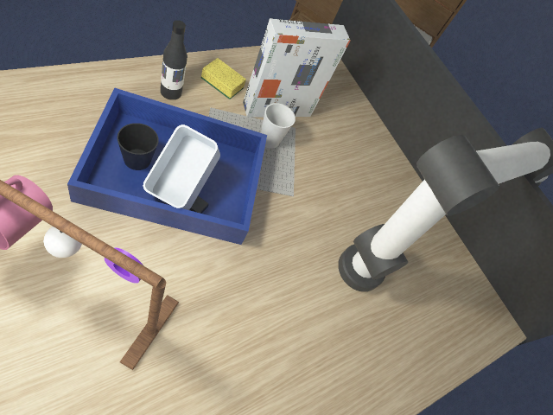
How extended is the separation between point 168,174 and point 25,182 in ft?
1.172

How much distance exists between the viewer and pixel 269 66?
1122mm

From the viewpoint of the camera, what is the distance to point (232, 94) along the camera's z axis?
128.7 cm

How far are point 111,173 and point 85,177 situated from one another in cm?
6.2

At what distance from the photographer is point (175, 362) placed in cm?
90.1

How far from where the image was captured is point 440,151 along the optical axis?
706 mm

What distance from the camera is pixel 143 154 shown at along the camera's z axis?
1.016m

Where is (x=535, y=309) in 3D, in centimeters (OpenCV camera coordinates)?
(68.7, 27.0, 113.6)

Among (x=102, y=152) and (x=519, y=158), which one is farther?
(x=102, y=152)

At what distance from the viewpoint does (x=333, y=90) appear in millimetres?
1456

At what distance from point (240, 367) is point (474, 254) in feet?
2.504

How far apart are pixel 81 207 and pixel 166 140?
27.7 centimetres

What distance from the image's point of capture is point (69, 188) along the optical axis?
0.955m

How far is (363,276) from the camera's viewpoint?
1.084 meters

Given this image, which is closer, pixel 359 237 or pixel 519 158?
pixel 519 158

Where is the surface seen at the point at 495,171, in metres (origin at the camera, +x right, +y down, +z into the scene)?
(0.390, -0.064, 0.765)

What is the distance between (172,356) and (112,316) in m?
0.148

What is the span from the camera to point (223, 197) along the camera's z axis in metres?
1.122

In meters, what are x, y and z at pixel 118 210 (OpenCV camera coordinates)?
(-0.360, 0.007, 1.010)

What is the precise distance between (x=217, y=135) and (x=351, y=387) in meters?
0.713
